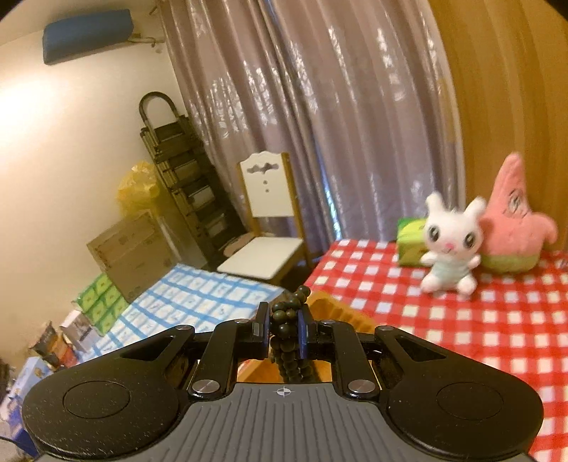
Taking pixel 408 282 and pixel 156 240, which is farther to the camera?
pixel 156 240

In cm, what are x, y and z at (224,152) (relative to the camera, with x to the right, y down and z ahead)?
(-47.7, -75.6, 201.7)

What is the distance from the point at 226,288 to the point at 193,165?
4.444 ft

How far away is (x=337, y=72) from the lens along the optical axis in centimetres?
123.8

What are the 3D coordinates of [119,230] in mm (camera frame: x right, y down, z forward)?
(-942, -91, 1322)

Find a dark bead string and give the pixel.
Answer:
[288,341]

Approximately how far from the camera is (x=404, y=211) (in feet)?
4.845

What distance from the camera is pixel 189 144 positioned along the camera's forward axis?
207.6 cm

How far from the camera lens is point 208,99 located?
1802 millimetres

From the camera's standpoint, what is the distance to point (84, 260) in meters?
1.451

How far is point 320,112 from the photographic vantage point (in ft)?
4.693

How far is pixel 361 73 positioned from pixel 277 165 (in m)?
0.721

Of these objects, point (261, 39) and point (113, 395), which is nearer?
point (113, 395)

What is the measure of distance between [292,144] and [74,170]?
151.9cm

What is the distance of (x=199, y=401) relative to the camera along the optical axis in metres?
0.052

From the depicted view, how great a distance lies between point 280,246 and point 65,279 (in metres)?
1.484

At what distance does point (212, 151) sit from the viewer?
83.44 inches
